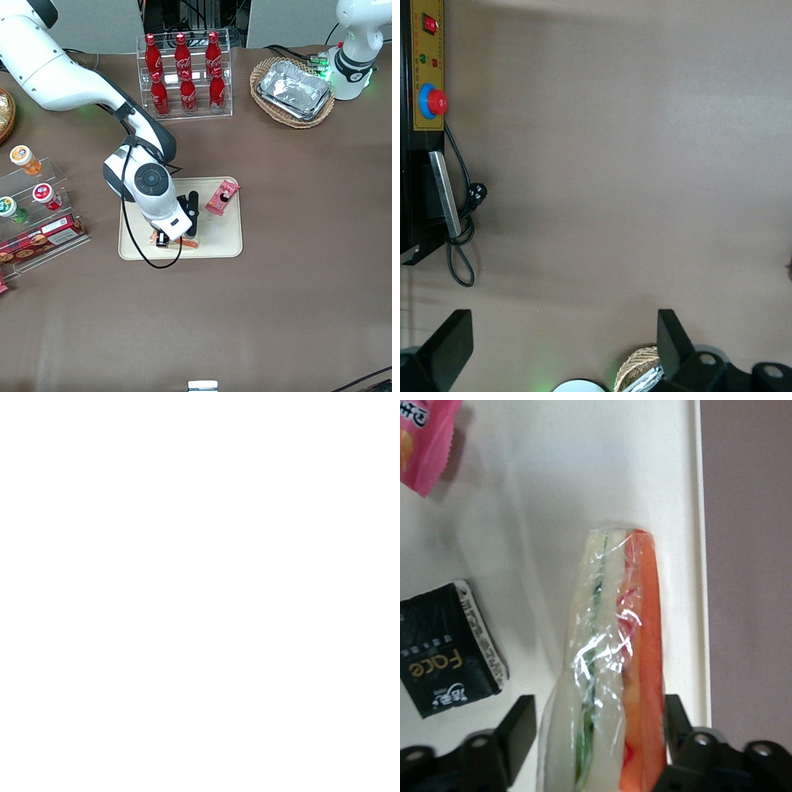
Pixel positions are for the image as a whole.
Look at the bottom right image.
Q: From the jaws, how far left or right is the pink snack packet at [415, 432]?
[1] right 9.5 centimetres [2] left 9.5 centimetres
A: [2] left 9.5 centimetres
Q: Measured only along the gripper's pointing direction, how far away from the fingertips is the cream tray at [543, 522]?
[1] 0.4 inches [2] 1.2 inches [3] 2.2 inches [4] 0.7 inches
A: [3] 2.2 inches
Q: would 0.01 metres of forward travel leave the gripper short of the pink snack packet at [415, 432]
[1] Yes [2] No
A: [1] Yes
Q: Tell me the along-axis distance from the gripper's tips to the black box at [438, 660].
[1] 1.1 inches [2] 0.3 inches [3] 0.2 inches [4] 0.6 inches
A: [1] 1.1 inches
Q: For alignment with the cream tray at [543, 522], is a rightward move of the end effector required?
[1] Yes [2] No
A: [2] No
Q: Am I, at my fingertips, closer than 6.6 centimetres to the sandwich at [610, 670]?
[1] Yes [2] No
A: [1] Yes
